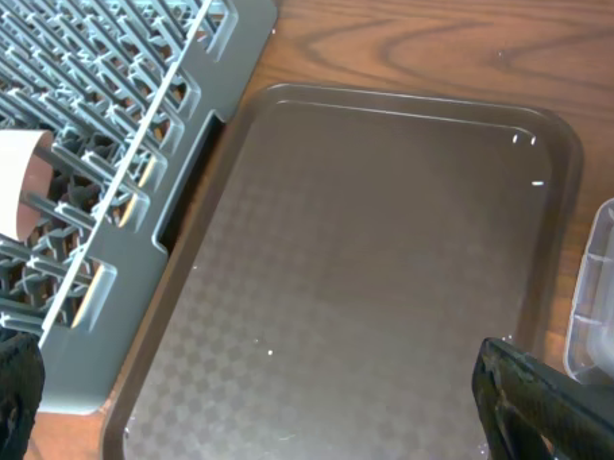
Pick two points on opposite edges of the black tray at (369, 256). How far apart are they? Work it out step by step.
Physical span ≈ 31.5 cm
Opposite edges: (167, 267), (549, 305)
Apparent span = √((549 − 167)² + (305 − 267)²) = 384 px
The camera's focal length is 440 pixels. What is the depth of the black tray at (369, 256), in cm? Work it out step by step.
Distance from the camera = focal length × physical span ÷ apparent span = 440 × 31.5 ÷ 384 = 36.1 cm
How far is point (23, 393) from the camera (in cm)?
8.9
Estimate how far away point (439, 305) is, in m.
0.332
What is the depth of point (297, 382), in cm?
34.9
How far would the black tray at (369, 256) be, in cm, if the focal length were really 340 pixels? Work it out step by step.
Distance from the camera = focal length × physical span ÷ apparent span = 340 × 31.5 ÷ 384 = 27.9 cm
